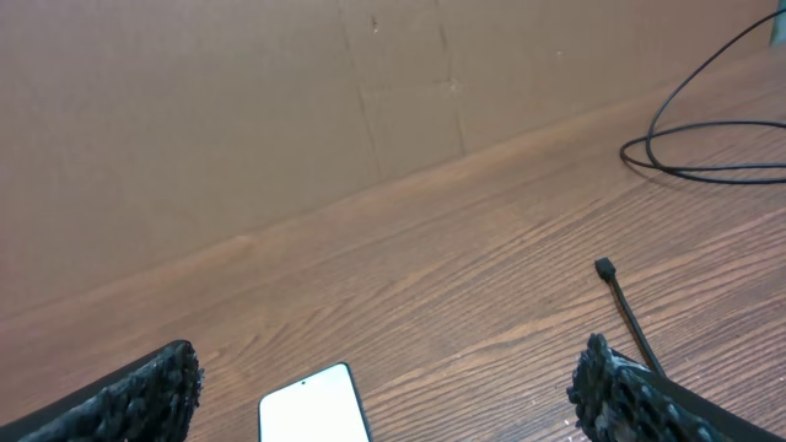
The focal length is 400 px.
[request] To point the jaws dead-on at the phone, how much should they move horizontally and vertically in the gripper frame?
(A) 6.1 centimetres right / 18.2 centimetres up
(B) 6.1 centimetres left / 18.2 centimetres down
(C) 6.1 centimetres right / 18.2 centimetres down
(D) 6.1 centimetres left / 18.2 centimetres up
[reply] (B)
[request] Estimate how far from the lens the phone is.
(A) 70.6 centimetres
(B) 29.2 centimetres
(C) 45.4 centimetres
[reply] (B)
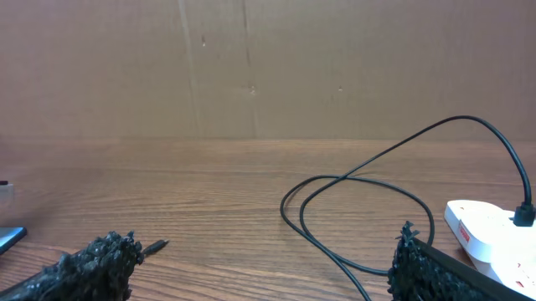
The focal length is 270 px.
[request] Estimate how far from the lens the connector at (520, 218) is.
(A) 14.3 centimetres
(B) 8.0 centimetres
(C) 4.4 centimetres
(D) 25.8 centimetres
[reply] (D)
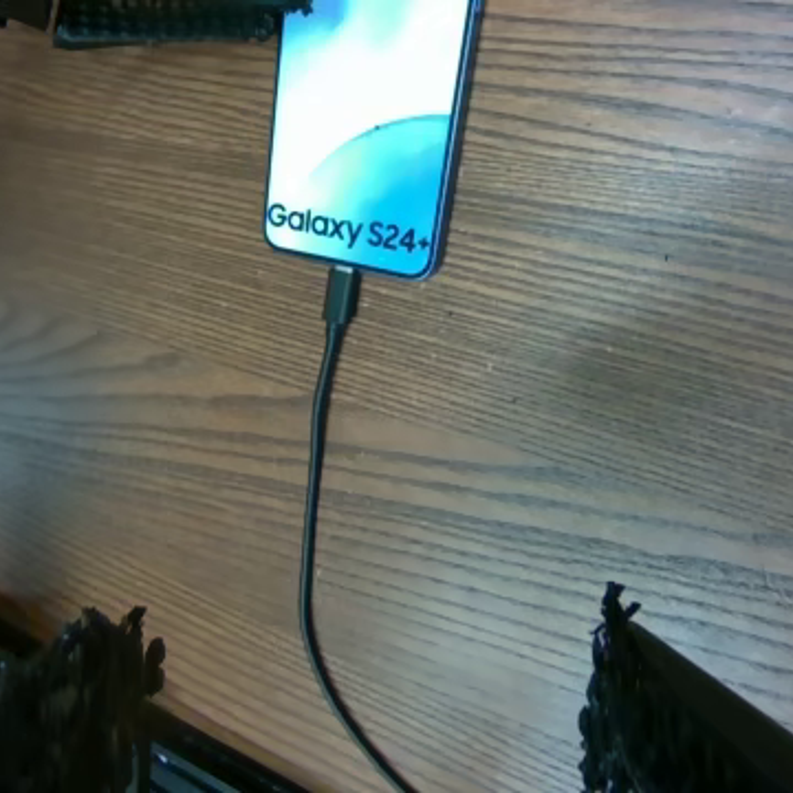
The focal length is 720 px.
[request] Estimate how far from the lens the phone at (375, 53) is.
(A) 12.0 centimetres
(B) 105.0 centimetres
(C) 24.7 centimetres
(D) 50.9 centimetres
[reply] (C)
